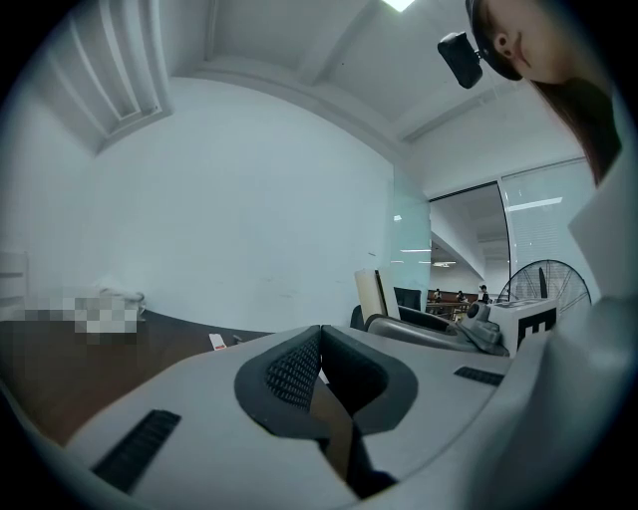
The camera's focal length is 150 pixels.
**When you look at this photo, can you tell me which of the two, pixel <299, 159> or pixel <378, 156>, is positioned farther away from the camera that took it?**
In this photo, of pixel <299, 159> and pixel <378, 156>, the more distant one is pixel <378, 156>.

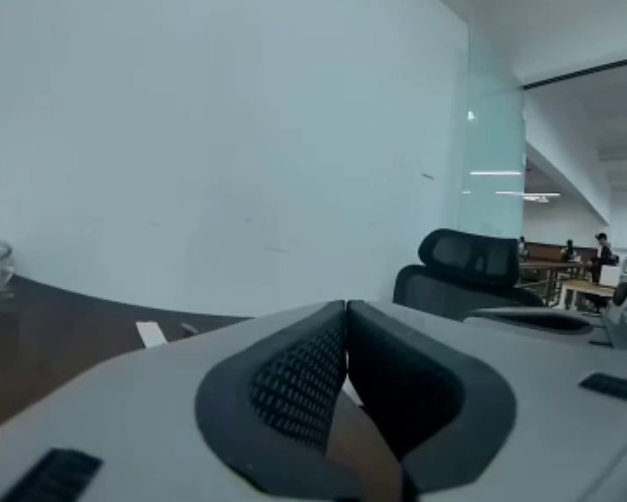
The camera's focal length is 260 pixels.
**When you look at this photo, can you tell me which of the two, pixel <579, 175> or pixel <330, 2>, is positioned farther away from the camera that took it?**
In this photo, of pixel <579, 175> and pixel <330, 2>, the more distant one is pixel <579, 175>.

